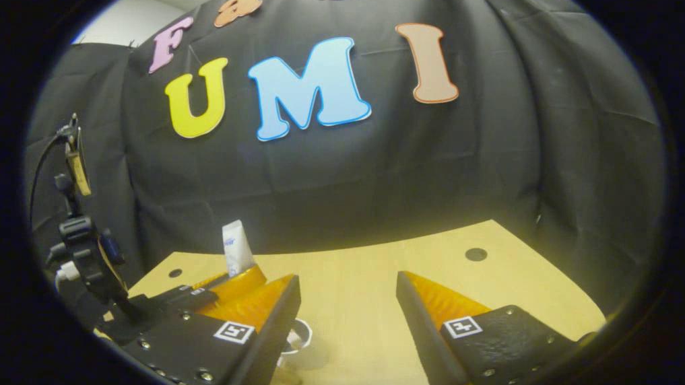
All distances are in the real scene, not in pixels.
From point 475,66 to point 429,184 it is 0.415 m.
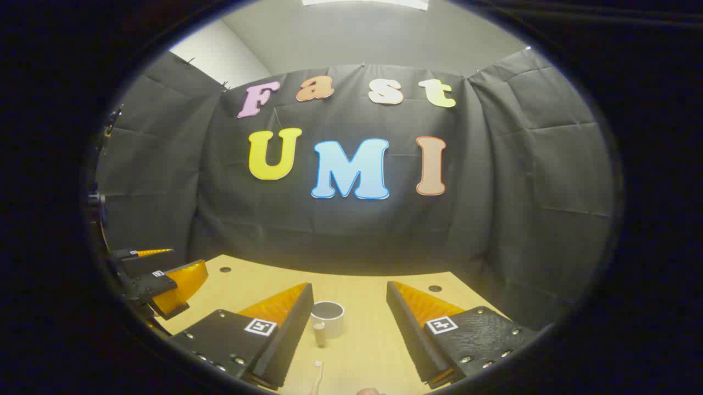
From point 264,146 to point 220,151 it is 0.376 m.
